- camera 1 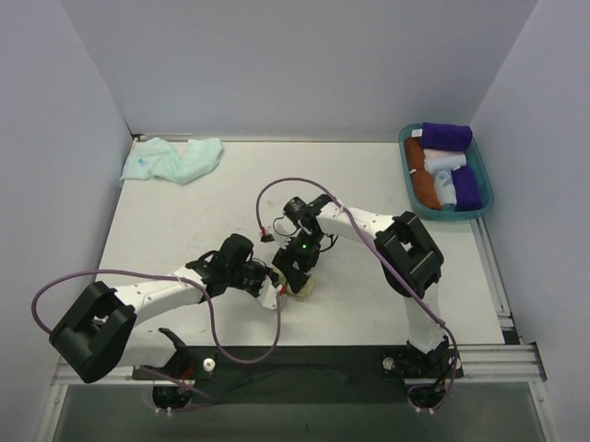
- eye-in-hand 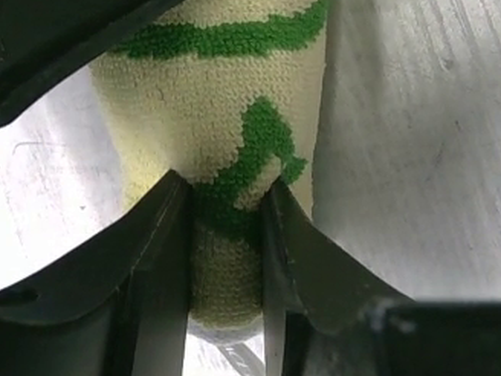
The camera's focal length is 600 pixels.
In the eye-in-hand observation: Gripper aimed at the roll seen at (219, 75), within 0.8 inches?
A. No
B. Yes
A
